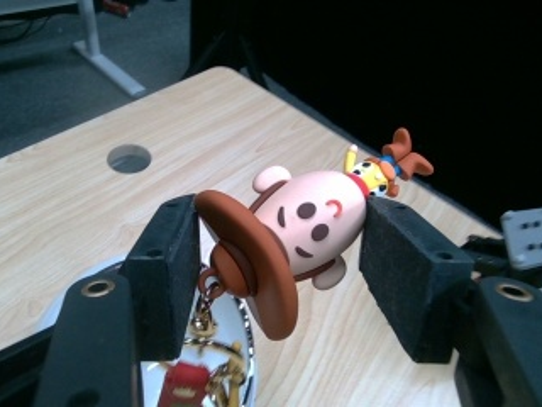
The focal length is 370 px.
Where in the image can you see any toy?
(305,226)
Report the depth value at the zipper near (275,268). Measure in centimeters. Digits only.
not in this picture
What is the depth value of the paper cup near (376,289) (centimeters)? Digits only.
no paper cup in view
